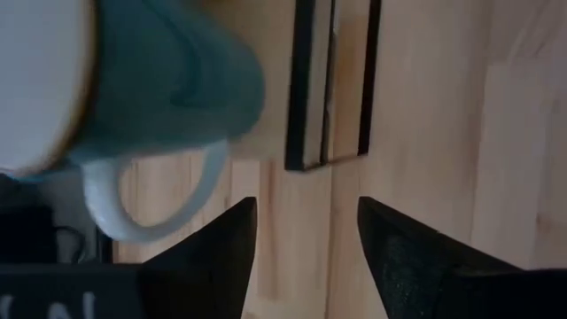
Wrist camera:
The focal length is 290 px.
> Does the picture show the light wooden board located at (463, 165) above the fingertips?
Yes.
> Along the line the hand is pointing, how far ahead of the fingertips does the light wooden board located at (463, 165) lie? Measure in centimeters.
15.5 centimeters in the pointing direction.
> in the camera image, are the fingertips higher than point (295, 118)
No.
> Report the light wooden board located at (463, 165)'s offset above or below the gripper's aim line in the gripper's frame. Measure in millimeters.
It's 38 millimeters down in the gripper's frame.
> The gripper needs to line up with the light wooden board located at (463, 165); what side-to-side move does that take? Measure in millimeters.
I'd say 157 millimeters to the right.
